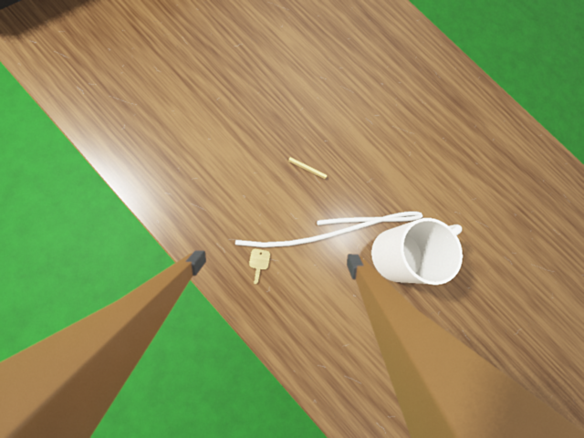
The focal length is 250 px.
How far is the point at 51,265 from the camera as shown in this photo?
1.040 m

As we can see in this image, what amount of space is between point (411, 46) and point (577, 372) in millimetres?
640

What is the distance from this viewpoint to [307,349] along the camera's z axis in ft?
1.177

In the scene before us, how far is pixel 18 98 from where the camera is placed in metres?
1.169

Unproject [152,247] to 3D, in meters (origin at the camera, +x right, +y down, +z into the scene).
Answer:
(-0.612, 0.126, 1.104)

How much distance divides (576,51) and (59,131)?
314.8cm

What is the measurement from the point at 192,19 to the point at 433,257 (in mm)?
578

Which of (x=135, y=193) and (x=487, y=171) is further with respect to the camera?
(x=487, y=171)

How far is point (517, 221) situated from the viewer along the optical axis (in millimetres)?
448

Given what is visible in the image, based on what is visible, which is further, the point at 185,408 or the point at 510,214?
the point at 185,408

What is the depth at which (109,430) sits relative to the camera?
94.7 centimetres

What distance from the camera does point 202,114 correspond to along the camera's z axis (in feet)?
1.362

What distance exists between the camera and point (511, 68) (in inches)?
63.00

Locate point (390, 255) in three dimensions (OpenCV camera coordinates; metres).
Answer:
(0.135, 0.051, 0.345)

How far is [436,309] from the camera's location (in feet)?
1.296

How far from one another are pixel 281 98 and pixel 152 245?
3.119 ft

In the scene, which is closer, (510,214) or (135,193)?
(135,193)

